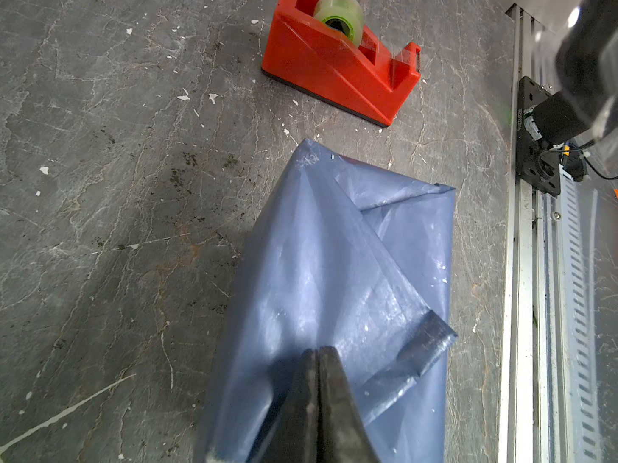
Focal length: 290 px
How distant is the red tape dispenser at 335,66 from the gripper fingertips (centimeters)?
24.7 cm
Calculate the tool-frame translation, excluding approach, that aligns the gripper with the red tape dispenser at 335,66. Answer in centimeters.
right by 1.7 cm, then up by 7.8 cm
